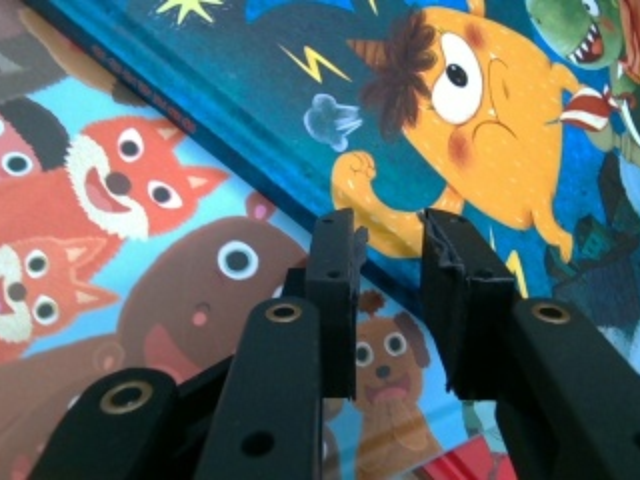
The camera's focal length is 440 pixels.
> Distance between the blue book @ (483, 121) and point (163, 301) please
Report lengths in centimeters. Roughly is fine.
About 10 cm.
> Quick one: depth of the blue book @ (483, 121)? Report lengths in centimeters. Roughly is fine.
About 12 cm.
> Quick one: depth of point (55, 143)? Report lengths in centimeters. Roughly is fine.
About 10 cm.
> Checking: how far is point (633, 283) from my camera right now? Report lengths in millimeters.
About 133 mm.
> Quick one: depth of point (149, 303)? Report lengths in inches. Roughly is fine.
About 4 in.
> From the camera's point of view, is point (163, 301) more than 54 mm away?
Yes.
